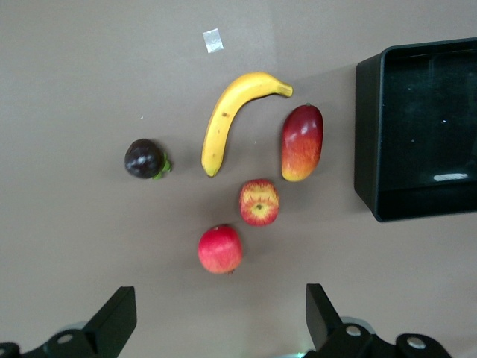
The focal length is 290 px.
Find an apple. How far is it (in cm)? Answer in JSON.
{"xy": [258, 203], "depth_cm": 45.1}
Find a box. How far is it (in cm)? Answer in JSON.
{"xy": [366, 142], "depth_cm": 43.9}
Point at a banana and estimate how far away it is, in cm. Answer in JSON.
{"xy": [232, 112], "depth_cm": 43.3}
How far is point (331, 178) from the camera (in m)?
0.507
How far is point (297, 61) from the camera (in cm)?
44.7
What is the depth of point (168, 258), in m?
0.544
